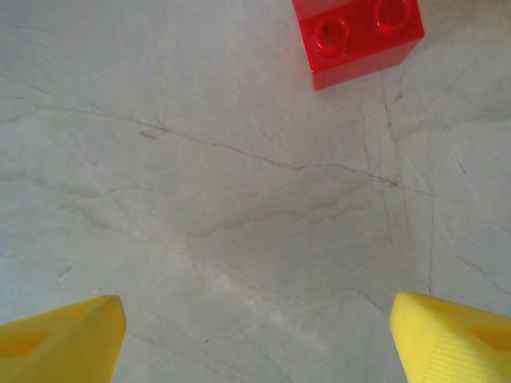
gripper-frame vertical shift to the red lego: up by 0.073 metres
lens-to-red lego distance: 0.087 metres
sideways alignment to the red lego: right by 0.027 metres
